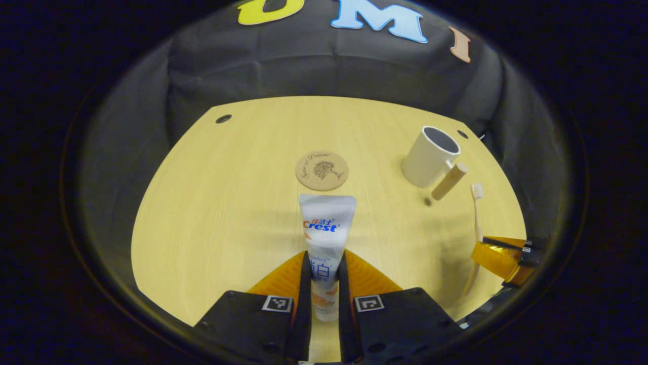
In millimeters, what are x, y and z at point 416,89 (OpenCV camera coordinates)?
(424, -503, 523)

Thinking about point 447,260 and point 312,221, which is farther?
point 447,260

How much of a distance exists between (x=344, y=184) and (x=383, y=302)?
0.741ft

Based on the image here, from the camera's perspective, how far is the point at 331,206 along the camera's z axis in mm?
98

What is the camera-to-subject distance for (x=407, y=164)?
10.97 inches

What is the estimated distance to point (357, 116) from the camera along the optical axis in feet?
1.421

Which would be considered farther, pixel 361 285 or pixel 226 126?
pixel 226 126

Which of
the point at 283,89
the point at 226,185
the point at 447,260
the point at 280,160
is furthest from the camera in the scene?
the point at 283,89

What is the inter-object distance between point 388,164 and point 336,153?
10.8cm

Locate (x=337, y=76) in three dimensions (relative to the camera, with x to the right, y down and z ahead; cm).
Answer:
(5.9, -52.6, 53.0)

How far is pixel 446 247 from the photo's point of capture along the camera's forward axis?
7.89 inches

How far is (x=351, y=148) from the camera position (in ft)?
1.078

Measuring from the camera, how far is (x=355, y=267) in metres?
0.110

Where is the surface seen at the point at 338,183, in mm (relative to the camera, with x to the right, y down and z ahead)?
(24, -7, 270)

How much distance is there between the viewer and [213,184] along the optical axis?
0.842 ft

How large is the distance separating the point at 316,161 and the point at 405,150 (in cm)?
21.4

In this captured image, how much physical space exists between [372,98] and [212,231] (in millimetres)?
775

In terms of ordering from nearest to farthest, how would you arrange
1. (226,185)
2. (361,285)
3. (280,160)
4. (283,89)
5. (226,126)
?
(361,285) → (226,185) → (280,160) → (226,126) → (283,89)

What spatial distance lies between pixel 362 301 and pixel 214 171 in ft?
1.112

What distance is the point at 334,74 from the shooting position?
20.63 inches

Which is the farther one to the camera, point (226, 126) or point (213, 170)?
point (226, 126)

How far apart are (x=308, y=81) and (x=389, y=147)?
0.510 m

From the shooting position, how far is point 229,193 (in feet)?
0.813
